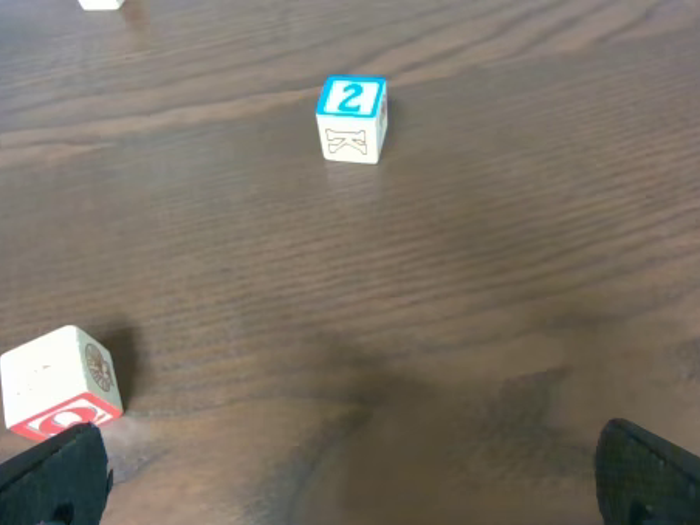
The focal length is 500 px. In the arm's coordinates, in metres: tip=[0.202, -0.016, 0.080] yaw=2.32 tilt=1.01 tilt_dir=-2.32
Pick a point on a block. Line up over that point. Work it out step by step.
Block: pixel (61, 394)
Going straight down, the gripper lands at: (374, 524)
Error right in the picture ≈ -0.109 m
Error up in the picture ≈ 0.039 m
Picture right, in the arm's axes = (cos(yaw), sin(yaw)) = (cos(2.32), sin(2.32)) = (-0.681, 0.732)
Picture up, in the arm's axes = (-sin(yaw), cos(yaw)) = (-0.732, -0.681)
Move = error right × picture right + error up × picture up = -0.109 × (-0.681, 0.732) + 0.039 × (-0.732, -0.681) = (0.046, -0.106) m
Target = tip + move = (0.202, -0.016) + (0.046, -0.106) = (0.248, -0.122) m
Distance to move = √(0.046² + (-0.106)²) = 0.116 m
Lined up already (within 0.02 m)? 0.116 ≥ 0.02, so no
